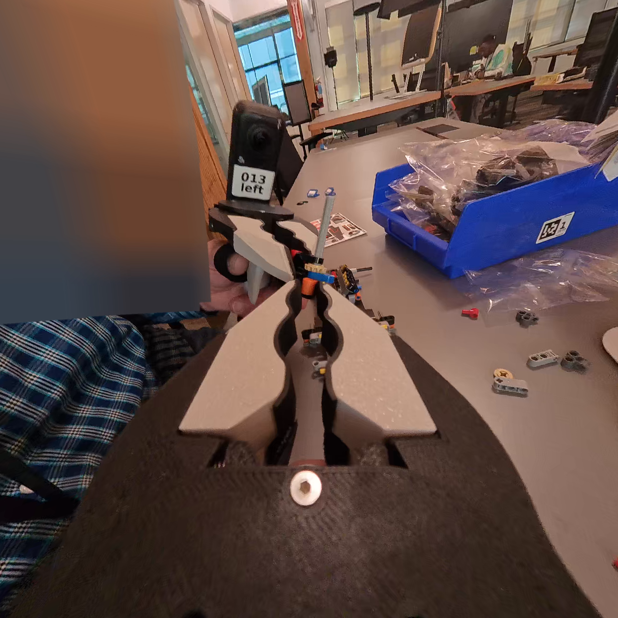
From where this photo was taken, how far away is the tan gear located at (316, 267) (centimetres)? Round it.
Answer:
roughly 14 cm
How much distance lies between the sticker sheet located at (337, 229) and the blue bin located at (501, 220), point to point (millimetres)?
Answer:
roughly 305 mm
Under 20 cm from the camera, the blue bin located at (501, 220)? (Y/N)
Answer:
N
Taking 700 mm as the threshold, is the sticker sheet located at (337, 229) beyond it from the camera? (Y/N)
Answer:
N
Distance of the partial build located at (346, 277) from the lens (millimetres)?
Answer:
roughly 340 mm
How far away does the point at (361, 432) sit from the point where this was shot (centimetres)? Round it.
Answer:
roughly 7 cm
